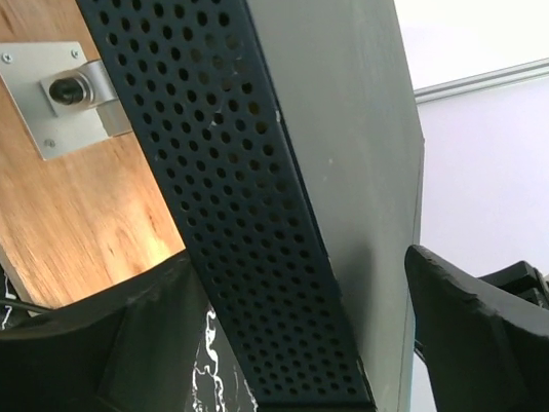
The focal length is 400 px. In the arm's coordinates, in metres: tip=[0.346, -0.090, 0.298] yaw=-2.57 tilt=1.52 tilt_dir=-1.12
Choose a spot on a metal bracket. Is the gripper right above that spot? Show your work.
Metal bracket: at (64, 127)
Where the gripper would land: (310, 254)
Error right in the image ≈ 0.048 m (measured in the arm's xy plane; from this camera angle, the point appears left of the landing spot)
Error up in the image ≈ 0.196 m
Image right, in the arm's axes = (cos(yaw), sin(yaw)) = (cos(-2.57), sin(-2.57)) = (-0.841, -0.541)
Image up, in the arm's axes = (-sin(yaw), cos(yaw)) = (0.541, -0.841)
Move = error right * image right + error up * image up = 0.048 * (-0.841, -0.541) + 0.196 * (0.541, -0.841) = (0.066, -0.191) m
Goal = tip + move = (0.346, -0.090) + (0.066, -0.191) = (0.412, -0.281) m
Length of the move = sqrt(0.066^2 + (-0.191)^2) = 0.202 m
Lined up (within 0.02 m)? 0.202 >= 0.02, so no
